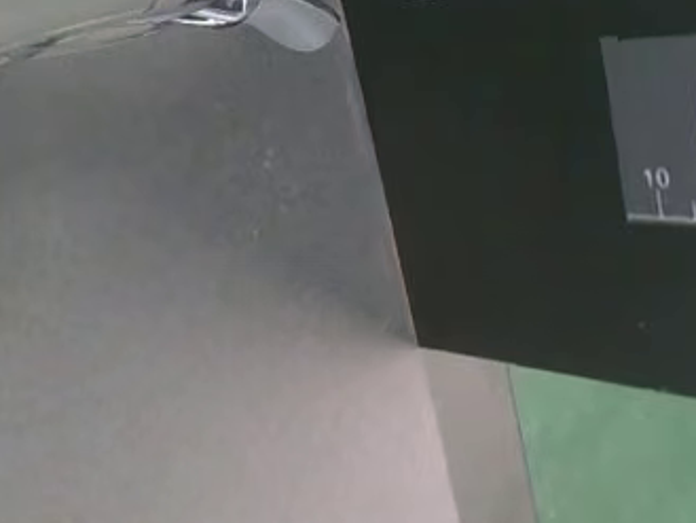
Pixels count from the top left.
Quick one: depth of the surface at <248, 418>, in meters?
0.272
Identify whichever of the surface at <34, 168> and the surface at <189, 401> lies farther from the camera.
surface at <189, 401>
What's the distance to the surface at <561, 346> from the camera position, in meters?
0.276
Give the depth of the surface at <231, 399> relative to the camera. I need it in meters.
0.266
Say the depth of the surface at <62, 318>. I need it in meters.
0.226
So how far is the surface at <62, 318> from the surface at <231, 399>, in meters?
0.059
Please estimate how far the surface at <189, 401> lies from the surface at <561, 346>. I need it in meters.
0.110
